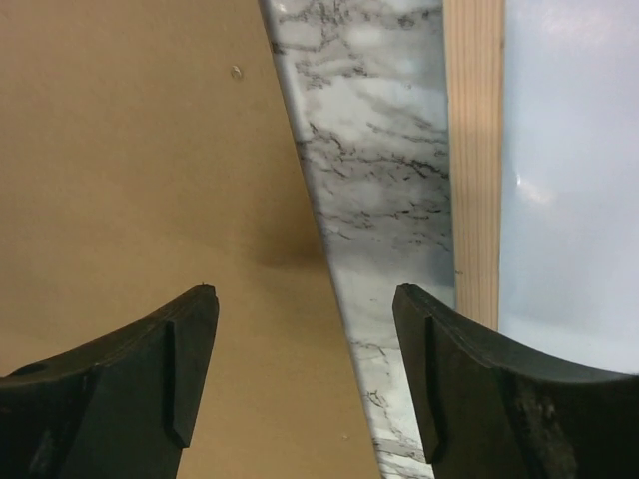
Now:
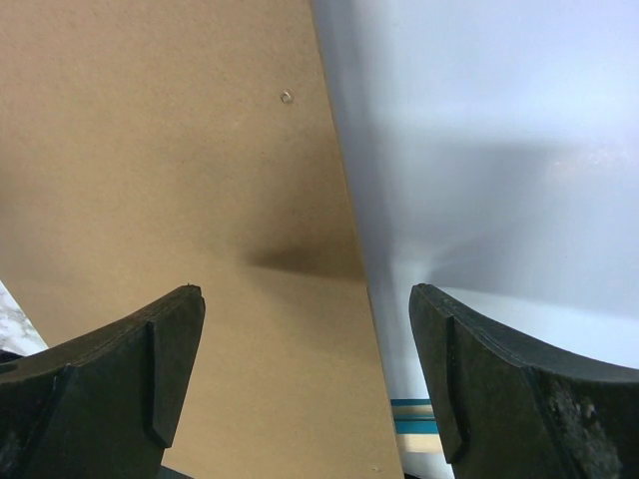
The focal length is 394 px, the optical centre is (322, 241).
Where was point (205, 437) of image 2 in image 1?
out of view
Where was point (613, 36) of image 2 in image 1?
out of view
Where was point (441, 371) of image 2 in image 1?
on the gripper
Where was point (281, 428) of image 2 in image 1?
out of view
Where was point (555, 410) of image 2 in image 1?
on the gripper
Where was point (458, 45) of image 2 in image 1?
out of view
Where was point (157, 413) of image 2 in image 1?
on the gripper
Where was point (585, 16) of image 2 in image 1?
out of view
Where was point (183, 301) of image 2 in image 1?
on the gripper
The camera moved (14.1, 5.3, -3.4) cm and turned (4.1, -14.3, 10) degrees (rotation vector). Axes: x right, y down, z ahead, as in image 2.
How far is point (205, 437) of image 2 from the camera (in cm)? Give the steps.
Match in image 1: out of view, so can't triangulate
Depth by eye ~ 29.8 cm
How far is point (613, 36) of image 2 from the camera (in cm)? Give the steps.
Match in image 1: out of view, so can't triangulate
Depth by eye ~ 10.6 cm
